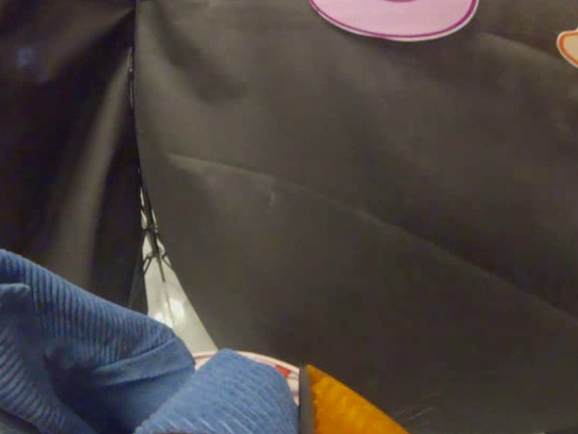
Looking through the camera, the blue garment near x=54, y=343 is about 110 mm away.
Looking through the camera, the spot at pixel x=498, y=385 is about 474 mm away.
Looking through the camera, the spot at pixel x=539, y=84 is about 287 mm away.
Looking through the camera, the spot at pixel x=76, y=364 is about 116 mm away.
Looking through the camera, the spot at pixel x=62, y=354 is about 112 mm away.
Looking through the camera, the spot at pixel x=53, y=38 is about 396 mm away.
